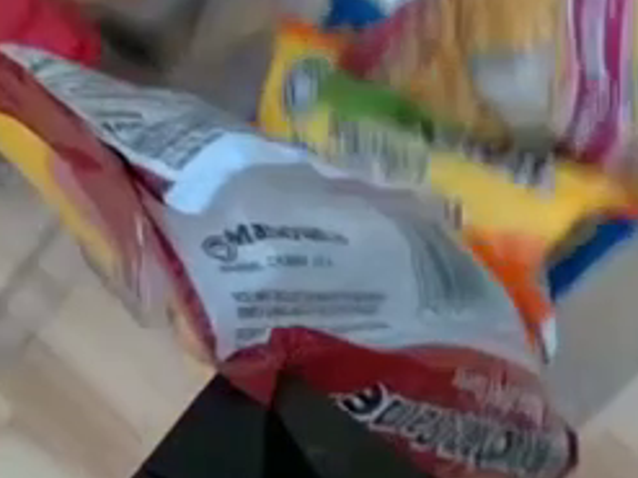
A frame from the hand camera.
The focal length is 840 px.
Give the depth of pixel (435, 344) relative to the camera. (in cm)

12.0 cm

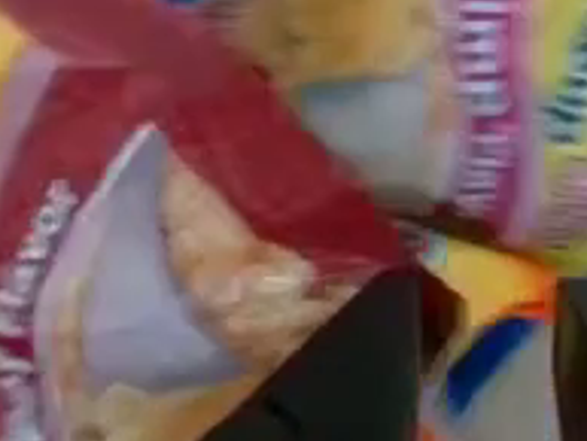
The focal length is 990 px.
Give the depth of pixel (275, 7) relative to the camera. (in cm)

17.7 cm

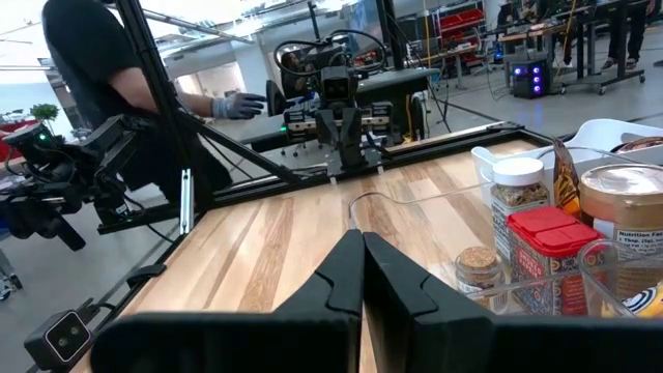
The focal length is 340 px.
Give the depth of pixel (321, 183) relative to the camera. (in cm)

77.4 cm

